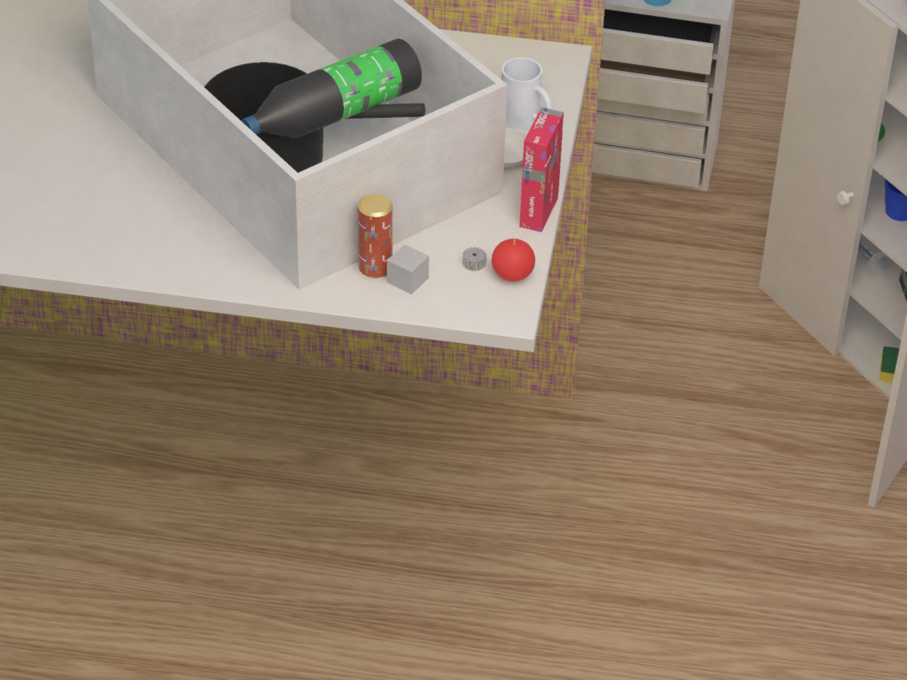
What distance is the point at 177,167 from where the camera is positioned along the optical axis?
3937 millimetres

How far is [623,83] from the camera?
16.875 feet

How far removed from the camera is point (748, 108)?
5.637 metres

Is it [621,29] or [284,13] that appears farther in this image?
[621,29]

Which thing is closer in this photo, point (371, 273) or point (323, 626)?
point (371, 273)

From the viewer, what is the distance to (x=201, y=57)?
417.1cm

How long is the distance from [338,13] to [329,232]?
549mm

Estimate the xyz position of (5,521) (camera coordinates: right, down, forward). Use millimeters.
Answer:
(-861, 349, 4657)

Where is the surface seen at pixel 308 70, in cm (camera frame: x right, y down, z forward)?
(-24.9, -46.1, 414.9)

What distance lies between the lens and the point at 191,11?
161.30 inches

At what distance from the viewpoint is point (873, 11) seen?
4.490 meters

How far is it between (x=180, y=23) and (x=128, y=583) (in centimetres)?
110.3

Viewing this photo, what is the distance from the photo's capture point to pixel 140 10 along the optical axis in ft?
13.200

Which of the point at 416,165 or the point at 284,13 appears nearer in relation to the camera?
the point at 416,165

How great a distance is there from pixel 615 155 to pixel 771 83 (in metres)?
0.541

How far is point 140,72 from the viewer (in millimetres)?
3902

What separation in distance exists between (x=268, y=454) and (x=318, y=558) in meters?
0.293

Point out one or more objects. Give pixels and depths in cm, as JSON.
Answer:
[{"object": "bottle", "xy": [338, 91], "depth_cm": 380.6}, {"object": "mug", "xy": [523, 92], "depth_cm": 399.1}]
